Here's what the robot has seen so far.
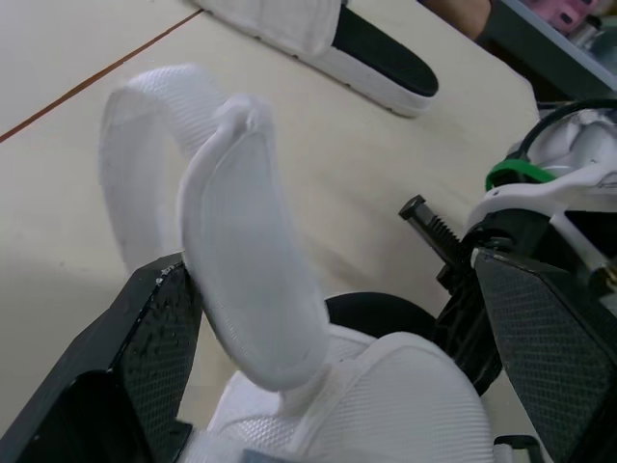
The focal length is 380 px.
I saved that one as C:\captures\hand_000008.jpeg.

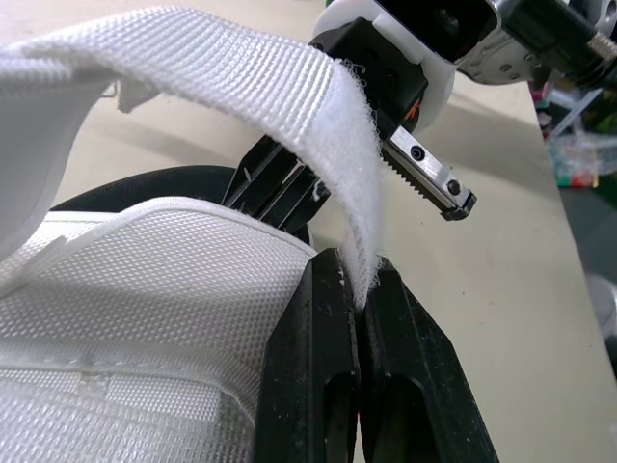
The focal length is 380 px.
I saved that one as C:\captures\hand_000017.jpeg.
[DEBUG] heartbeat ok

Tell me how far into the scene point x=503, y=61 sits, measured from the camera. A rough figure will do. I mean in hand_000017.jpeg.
Roughly 181 millimetres from the viewpoint.

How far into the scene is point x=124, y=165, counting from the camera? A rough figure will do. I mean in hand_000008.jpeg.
It's 99 millimetres away.

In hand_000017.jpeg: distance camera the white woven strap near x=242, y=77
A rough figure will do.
62 millimetres from the camera.

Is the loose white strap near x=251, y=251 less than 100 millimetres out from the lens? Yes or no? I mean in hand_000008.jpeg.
yes

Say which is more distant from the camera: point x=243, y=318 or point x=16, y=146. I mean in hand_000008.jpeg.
Point x=16, y=146 is the farther one.

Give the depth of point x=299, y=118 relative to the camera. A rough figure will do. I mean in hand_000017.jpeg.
Around 61 millimetres.

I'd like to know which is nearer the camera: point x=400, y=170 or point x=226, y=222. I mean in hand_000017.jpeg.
Should be point x=226, y=222.

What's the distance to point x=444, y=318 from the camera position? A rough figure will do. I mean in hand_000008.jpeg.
Depth: 169 millimetres.

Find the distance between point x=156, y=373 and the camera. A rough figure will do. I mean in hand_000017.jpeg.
Its depth is about 77 millimetres.

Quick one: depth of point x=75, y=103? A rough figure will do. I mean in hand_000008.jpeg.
Estimated at 169 millimetres.

